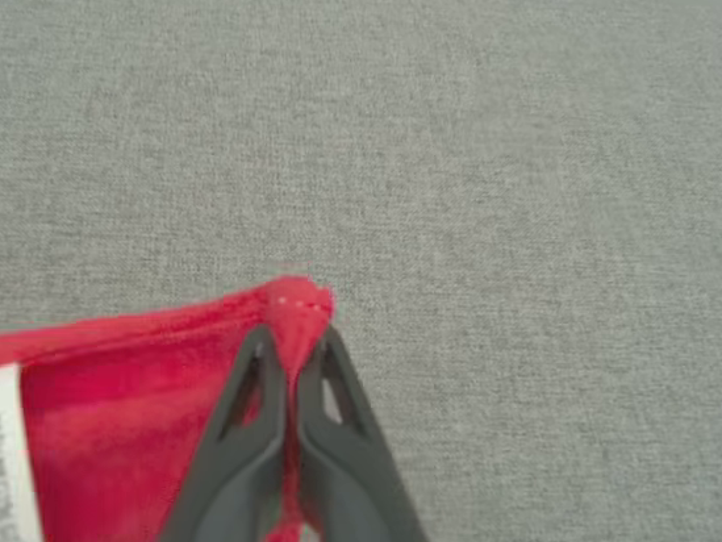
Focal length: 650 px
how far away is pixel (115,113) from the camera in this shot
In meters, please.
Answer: 0.196 meters.
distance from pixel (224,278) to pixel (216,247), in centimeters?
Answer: 1.0 centimeters.
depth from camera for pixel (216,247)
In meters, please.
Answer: 0.177 meters.
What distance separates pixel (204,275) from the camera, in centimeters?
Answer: 17.1 centimeters.
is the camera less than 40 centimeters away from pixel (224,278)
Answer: Yes.
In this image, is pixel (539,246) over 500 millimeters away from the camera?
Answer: No.
